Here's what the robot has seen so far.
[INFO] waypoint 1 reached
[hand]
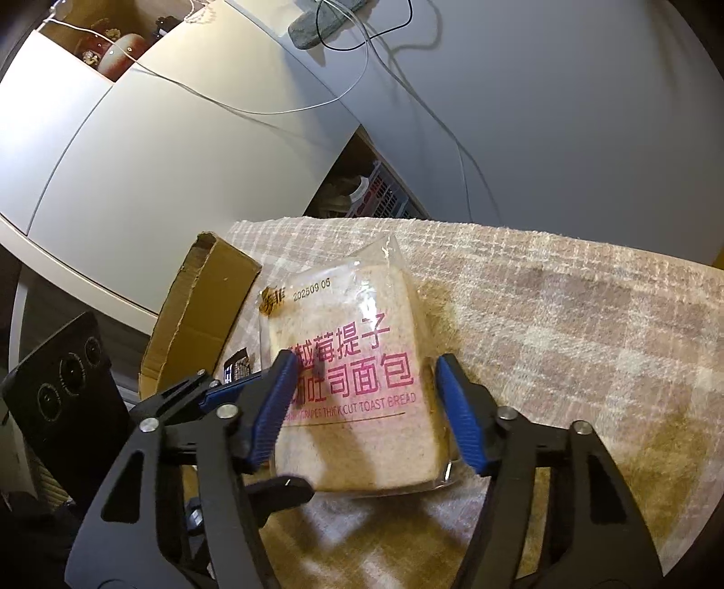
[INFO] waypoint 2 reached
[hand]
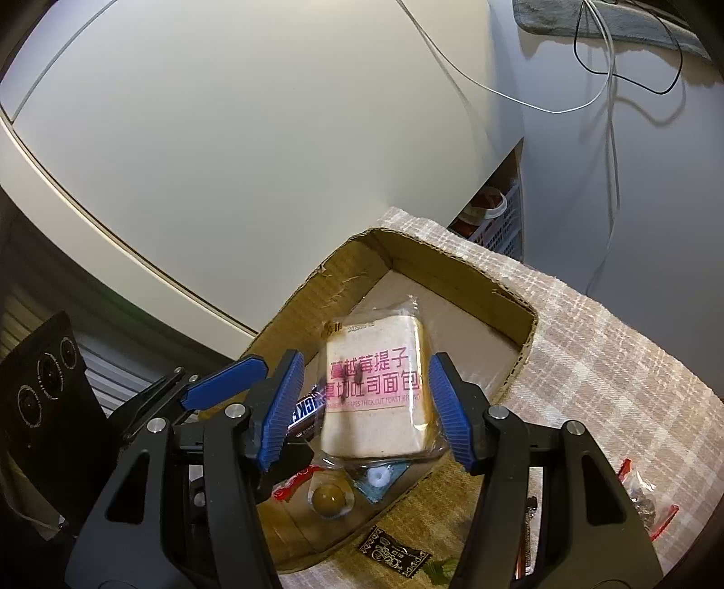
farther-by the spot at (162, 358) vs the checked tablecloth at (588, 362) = 229 millimetres
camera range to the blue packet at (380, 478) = 172 millimetres
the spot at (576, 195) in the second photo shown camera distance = 472 millimetres
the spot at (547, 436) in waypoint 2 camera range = 63 millimetres
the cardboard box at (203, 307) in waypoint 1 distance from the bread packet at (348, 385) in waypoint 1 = 230 millimetres
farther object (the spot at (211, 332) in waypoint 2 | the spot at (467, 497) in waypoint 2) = the spot at (211, 332) in waypoint 2
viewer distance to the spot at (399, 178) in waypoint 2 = 343 millimetres
